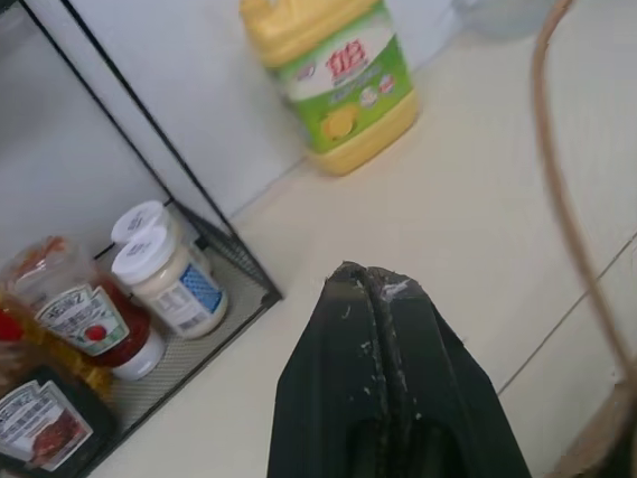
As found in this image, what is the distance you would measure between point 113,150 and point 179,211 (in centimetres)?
9.8

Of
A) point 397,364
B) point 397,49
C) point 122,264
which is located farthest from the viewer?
point 397,49

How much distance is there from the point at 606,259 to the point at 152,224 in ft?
1.201

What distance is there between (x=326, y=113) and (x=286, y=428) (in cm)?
44.3

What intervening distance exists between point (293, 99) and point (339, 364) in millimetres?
431

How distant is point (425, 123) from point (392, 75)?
0.081m

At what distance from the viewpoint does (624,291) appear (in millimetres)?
270

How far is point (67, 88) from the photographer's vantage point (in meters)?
0.443

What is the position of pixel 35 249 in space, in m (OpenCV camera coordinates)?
(-0.236, 0.008, 0.369)

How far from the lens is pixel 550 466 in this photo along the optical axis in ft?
0.726

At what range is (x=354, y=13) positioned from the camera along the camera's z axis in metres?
0.443

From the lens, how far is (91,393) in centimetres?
36.2

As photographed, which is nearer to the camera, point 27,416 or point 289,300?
point 27,416

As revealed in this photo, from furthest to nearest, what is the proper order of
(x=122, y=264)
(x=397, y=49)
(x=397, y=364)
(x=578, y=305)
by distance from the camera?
(x=397, y=49), (x=122, y=264), (x=578, y=305), (x=397, y=364)

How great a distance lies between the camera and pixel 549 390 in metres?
0.248

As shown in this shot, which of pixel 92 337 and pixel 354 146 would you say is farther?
pixel 354 146

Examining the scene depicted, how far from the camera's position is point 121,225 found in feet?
1.421

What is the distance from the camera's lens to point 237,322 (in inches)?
16.28

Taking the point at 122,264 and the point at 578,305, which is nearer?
the point at 578,305

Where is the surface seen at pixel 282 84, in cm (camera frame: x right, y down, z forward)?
(-3.6, -15.9, 45.5)

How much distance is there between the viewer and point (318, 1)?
0.432 m

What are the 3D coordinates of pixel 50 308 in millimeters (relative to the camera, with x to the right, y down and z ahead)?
(-217, 56, 359)

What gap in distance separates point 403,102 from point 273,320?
295 millimetres
